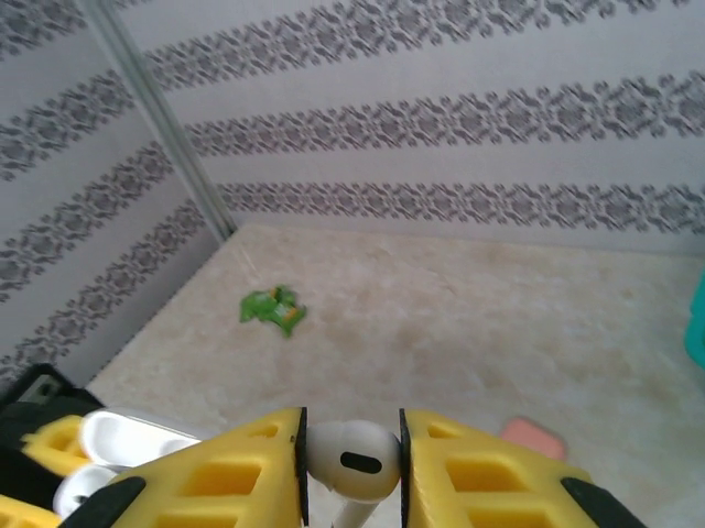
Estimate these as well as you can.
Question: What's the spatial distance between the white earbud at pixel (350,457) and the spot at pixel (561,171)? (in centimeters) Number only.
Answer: 57.0

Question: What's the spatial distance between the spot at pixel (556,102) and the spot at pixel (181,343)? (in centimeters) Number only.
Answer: 65.1

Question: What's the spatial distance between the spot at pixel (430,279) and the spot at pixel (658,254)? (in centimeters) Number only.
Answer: 30.5

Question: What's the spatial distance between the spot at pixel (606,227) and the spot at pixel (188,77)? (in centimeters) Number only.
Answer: 70.3

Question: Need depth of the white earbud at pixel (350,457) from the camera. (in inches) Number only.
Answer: 3.4

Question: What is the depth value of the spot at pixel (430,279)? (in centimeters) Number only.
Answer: 66.2

